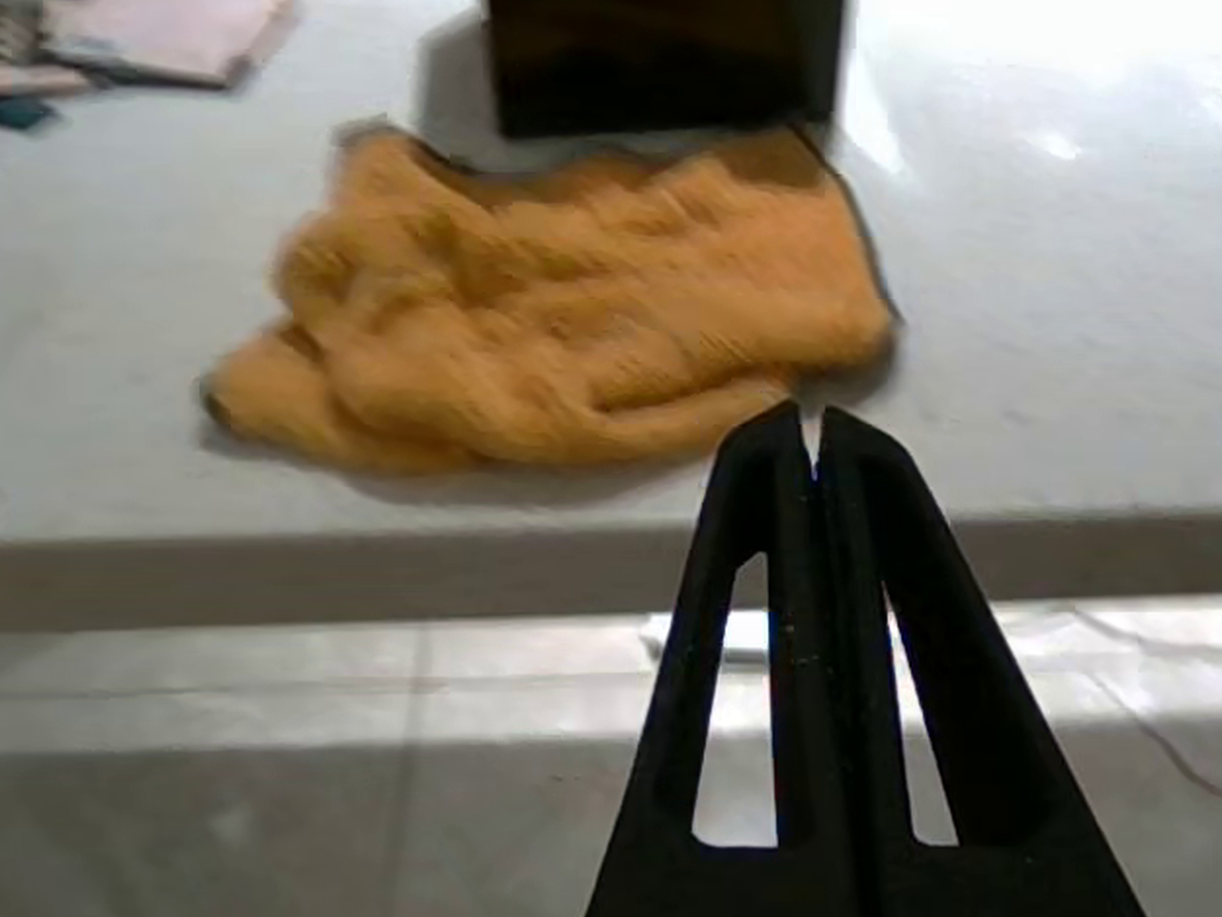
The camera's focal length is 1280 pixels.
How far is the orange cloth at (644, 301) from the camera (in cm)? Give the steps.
Physical span ≈ 17.8 cm
Opposite edges: (285, 303), (880, 300)
Span in the image = sqrt((880 - 285)^2 + (303 - 300)^2) = 595 px
Distance = focal length * physical span / span in the image = 1280 * 17.8 / 595 = 38.3 cm
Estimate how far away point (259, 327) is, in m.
0.403
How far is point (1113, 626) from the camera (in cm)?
149.6
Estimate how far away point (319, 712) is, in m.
1.486
